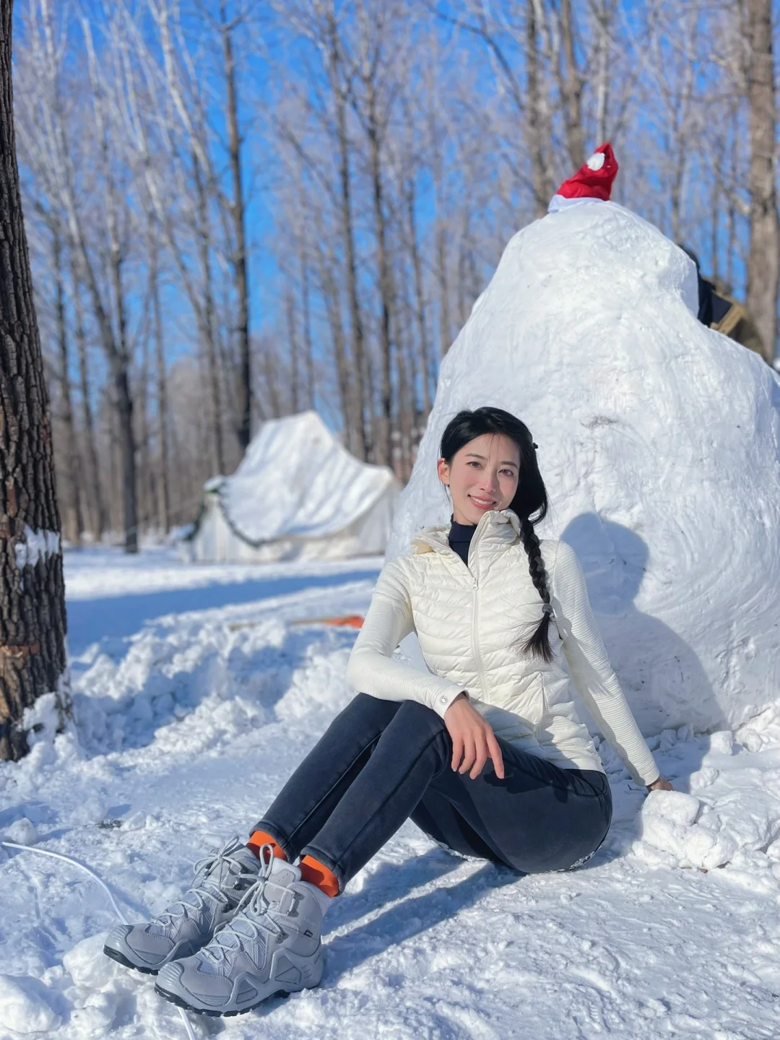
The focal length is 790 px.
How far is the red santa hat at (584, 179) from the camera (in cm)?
293.4
